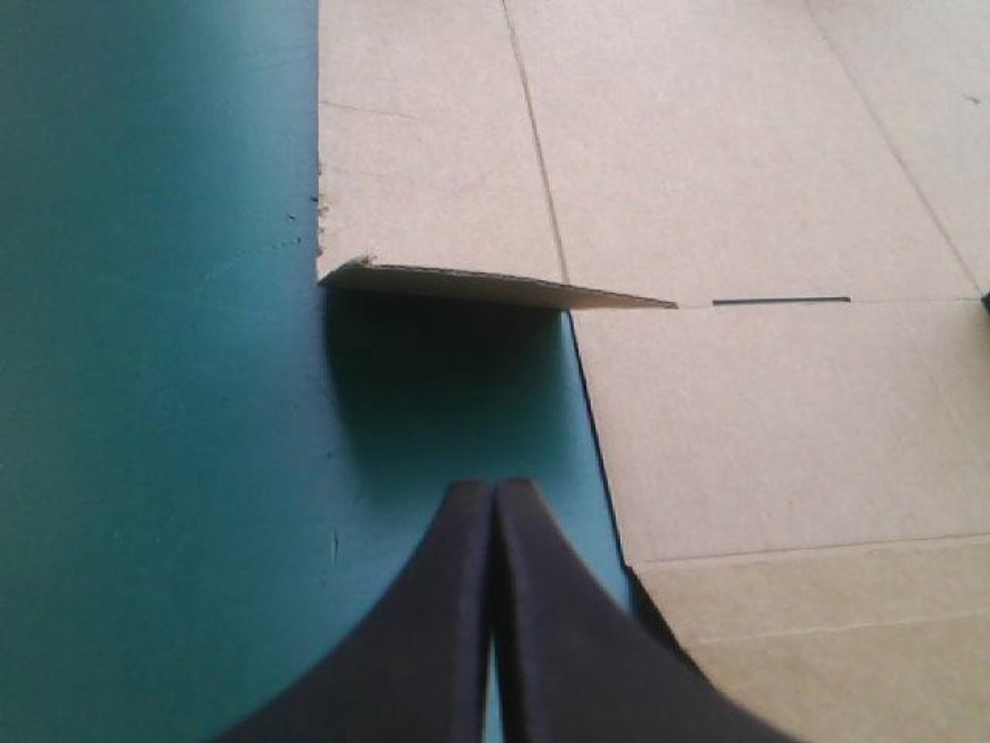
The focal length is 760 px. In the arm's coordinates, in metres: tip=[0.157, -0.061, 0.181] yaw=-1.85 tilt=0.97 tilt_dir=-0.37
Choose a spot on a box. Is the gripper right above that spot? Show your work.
Box: pixel (698, 203)
Going straight down, the gripper lands at: (444, 681)
Offset right in the picture: about 0.106 m
Offset up in the picture: about 0.188 m
Picture right, in the arm's axes = (cos(yaw), sin(yaw)) = (cos(-1.85), sin(-1.85)) = (-0.276, -0.961)
Picture up, in the arm's axes = (-sin(yaw), cos(yaw)) = (0.961, -0.276)
Move = offset right * picture right + offset up * picture up = 0.106 * (-0.276, -0.961) + 0.188 * (0.961, -0.276) = (0.151, -0.154) m
Target = tip + move = (0.157, -0.061) + (0.151, -0.154) = (0.308, -0.215) m
Distance to move = sqrt(0.151^2 + (-0.154)^2) = 0.216 m
Lined up (within 0.02 m)? 0.216 >= 0.02, so no
